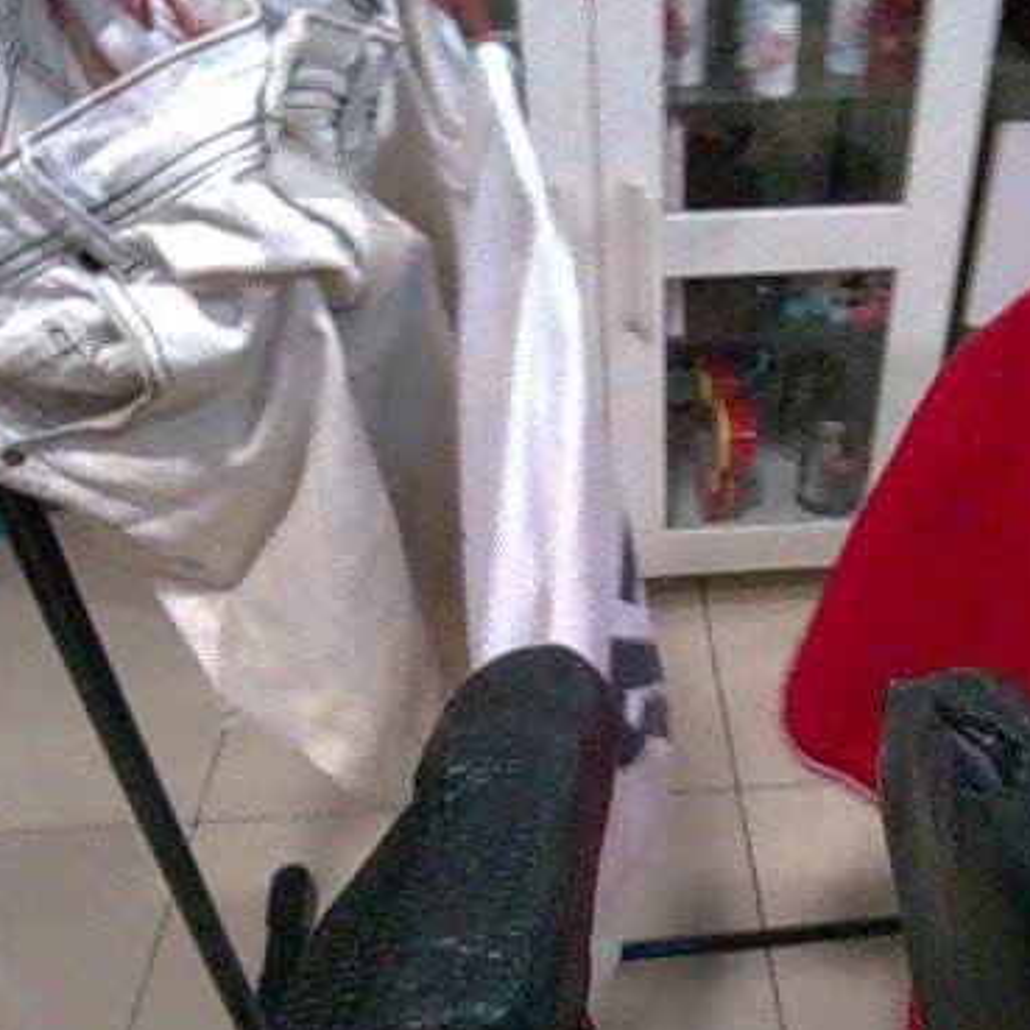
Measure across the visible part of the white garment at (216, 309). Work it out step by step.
True size ≈ 19.5 cm
Edges: (68, 504), (381, 94)
Apparent size = √((381 − 68)² + (504 − 94)²) = 516 px
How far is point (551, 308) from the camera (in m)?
0.371
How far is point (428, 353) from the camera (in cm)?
44.3
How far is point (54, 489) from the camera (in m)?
0.431
